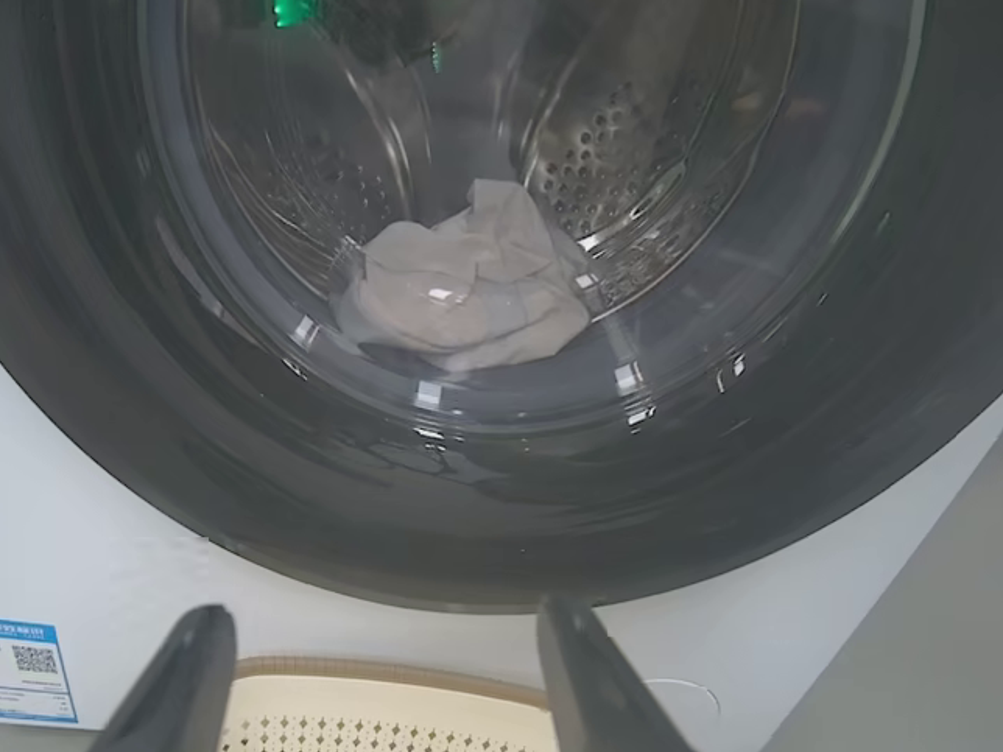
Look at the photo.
Could you estimate how far the clothes is from the camera?
38.2 cm
Measured side to side, is the clothes larger than 20 cm?
no
